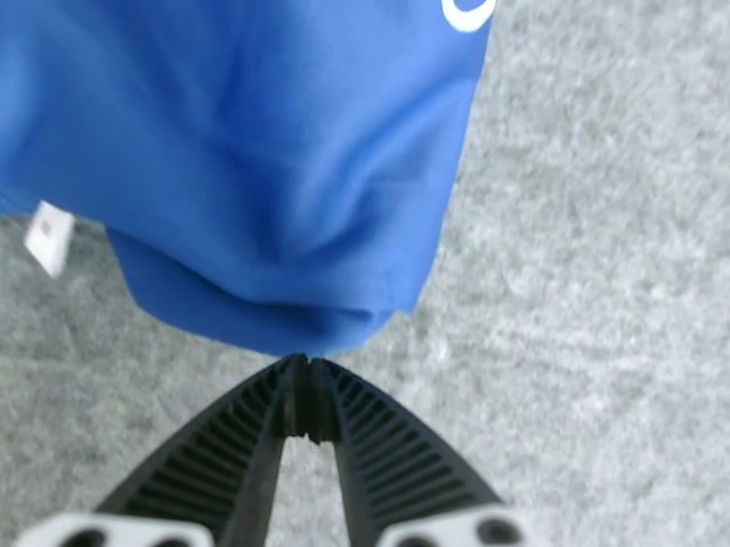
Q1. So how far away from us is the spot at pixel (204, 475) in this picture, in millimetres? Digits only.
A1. 87

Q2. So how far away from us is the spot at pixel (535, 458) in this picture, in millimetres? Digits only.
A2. 169

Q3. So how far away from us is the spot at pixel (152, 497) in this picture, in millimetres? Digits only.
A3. 81

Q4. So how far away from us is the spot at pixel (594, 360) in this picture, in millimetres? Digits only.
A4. 169

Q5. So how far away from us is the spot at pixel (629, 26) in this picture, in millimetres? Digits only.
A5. 171

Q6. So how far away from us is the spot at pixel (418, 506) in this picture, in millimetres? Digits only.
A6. 81

